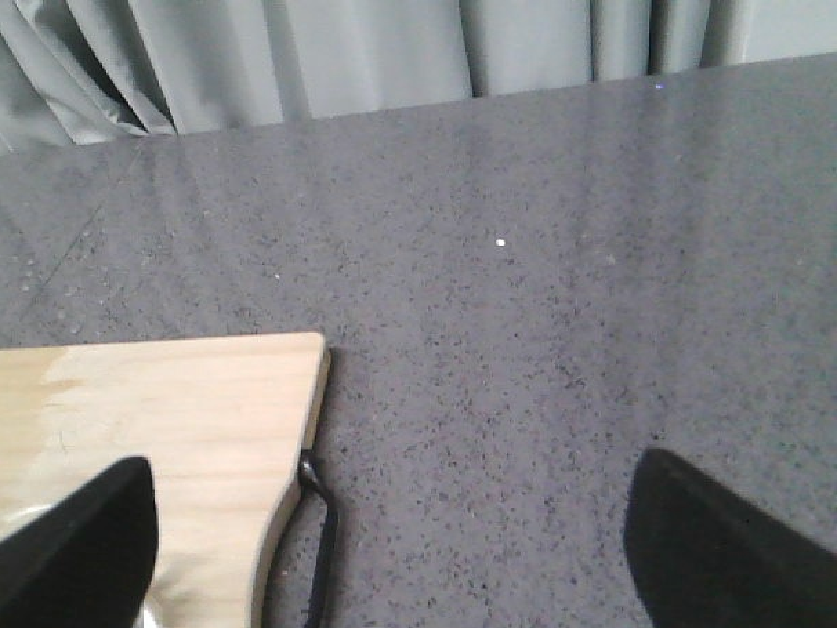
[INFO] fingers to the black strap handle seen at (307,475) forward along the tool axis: 16.5 centimeters
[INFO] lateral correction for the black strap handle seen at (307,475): left
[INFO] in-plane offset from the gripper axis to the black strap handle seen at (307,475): left by 4.1 centimeters and down by 10.5 centimeters
